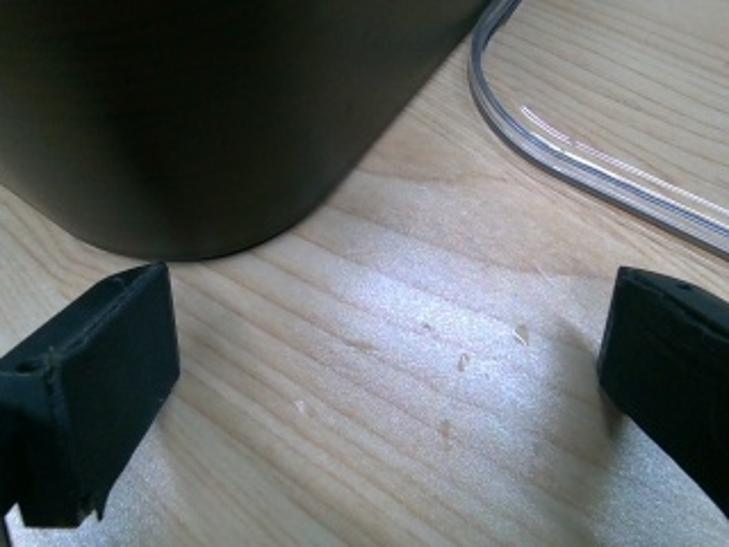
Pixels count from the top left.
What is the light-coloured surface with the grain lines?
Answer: A wooden tabletop
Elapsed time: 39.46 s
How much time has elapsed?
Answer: The elapsed time is 39.46 seconds.
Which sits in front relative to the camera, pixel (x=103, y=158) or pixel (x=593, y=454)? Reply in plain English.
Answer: Pixel (x=103, y=158), I think.
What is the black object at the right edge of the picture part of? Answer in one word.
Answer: Gripper
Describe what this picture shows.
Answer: Two black gripper fingers are over a light wood-grain surface, with a large dark rounded object at the upper left and a clear curved edge at the upper right.
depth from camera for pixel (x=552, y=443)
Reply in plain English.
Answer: About 10.8 cm.
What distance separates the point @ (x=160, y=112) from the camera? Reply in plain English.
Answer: 7.8 cm.
